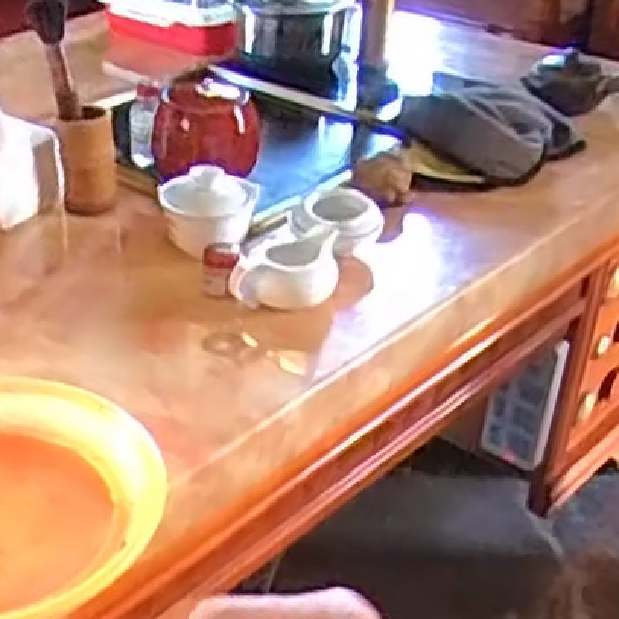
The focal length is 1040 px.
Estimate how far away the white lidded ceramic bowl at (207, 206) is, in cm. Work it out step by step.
Opposite edges: (157, 200), (257, 200)
Real size ≈ 8.7 cm
Size in the image = 257 - 157 = 100 px
Depth = focal length · real size / size in the image = 1040 · 8.7 / 100 = 90.5 cm
